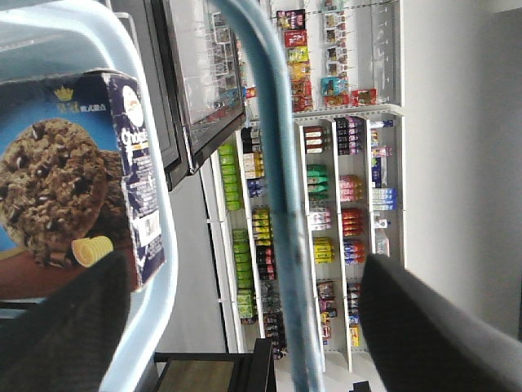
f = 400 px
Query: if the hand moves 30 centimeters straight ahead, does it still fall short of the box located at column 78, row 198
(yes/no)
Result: no
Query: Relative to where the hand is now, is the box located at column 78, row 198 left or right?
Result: left
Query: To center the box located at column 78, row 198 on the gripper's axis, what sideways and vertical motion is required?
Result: 9.8 centimeters left, 2.5 centimeters down
